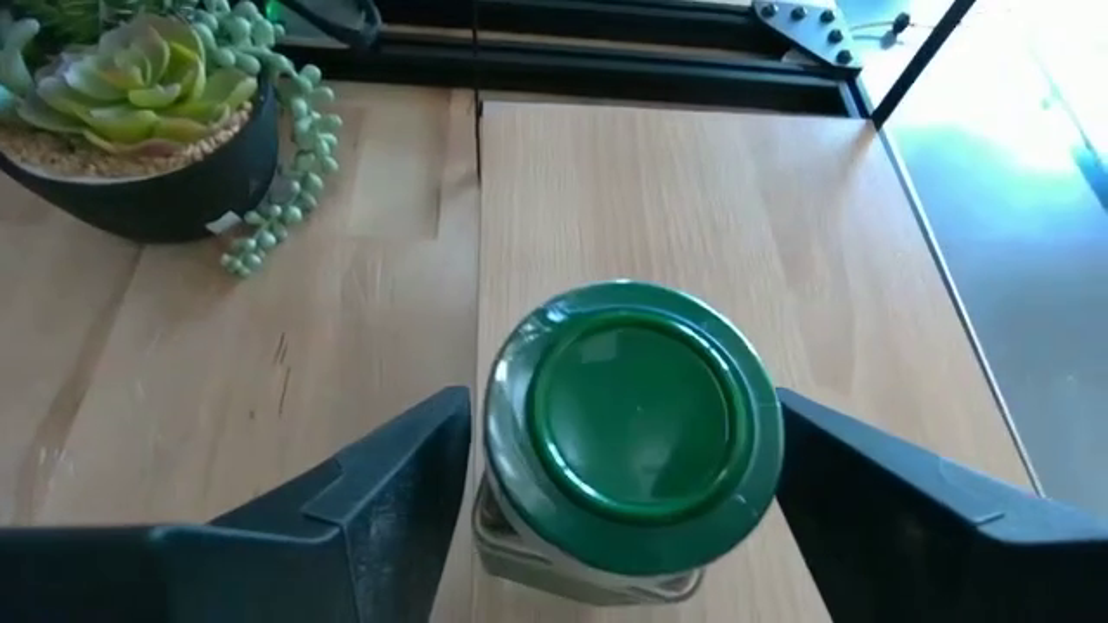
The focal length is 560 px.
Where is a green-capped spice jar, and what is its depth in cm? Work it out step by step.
Location: (632, 409)
Edge pixels: (485, 430), (782, 458)
Apparent size = √((782 − 485)² + (458 − 430)²) = 298 px
Actual size ≈ 4.3 cm
Distance = focal length × actual size / apparent size = 560 × 4.3 / 298 = 8.1 cm
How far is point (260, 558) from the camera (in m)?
0.045
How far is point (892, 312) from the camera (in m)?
0.225
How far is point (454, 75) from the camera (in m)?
0.319
